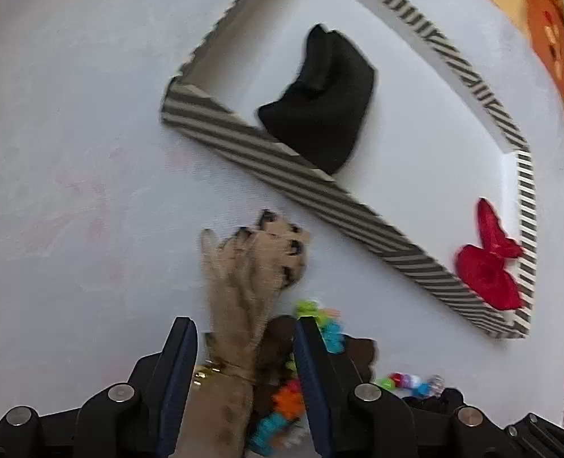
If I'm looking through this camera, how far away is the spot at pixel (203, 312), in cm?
About 15.1 centimetres from the camera.
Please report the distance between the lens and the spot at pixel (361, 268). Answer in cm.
Somewhere near 20.1 centimetres.
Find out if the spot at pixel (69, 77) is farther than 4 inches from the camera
Yes
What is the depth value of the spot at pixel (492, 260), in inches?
The spot at pixel (492, 260) sits about 10.0 inches away.
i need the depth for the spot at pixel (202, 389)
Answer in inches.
Looks like 4.8 inches.
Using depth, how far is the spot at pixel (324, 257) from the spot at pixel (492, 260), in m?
0.169 metres
